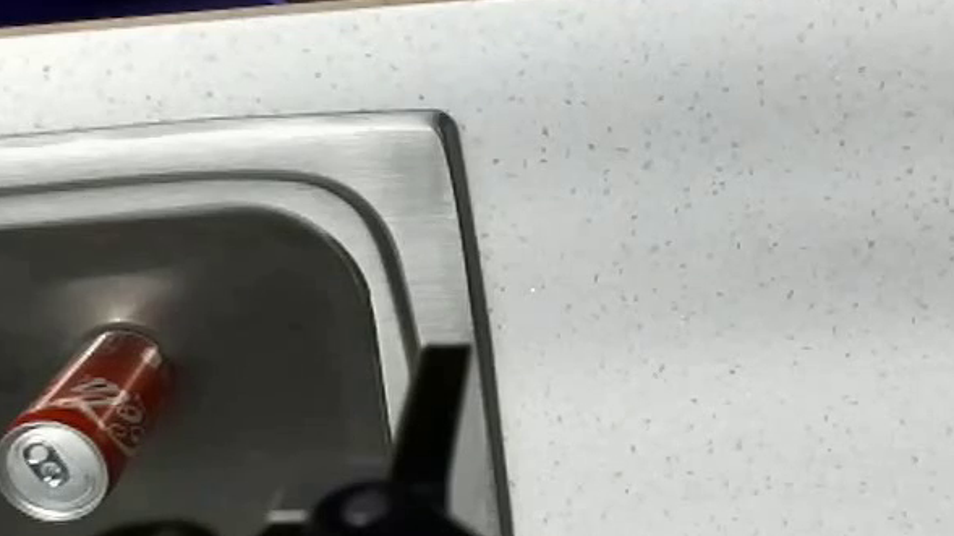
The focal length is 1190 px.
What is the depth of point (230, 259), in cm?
63.7
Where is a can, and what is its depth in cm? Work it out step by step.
Pixel: (91, 416)
Edge pixels: (42, 394), (131, 456)
Size in pixels = √((131 − 42)² + (456 − 394)²) = 108 px
Real size ≈ 5.2 cm
Distance = focal length × real size ÷ size in pixels = 1190 × 5.2 ÷ 108 = 57.3 cm
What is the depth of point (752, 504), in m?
0.56
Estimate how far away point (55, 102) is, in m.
0.46
